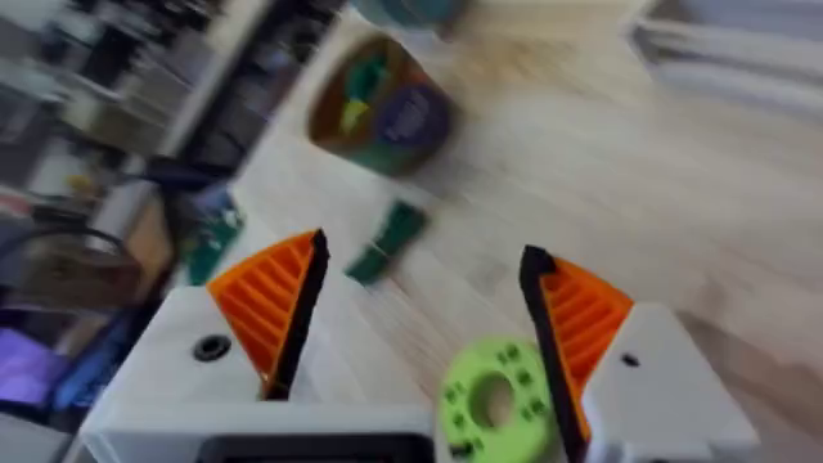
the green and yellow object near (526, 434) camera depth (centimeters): 28.1
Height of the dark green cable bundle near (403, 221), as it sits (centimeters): 2.9
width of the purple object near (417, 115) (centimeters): 6.0
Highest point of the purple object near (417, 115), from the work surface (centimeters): 7.5
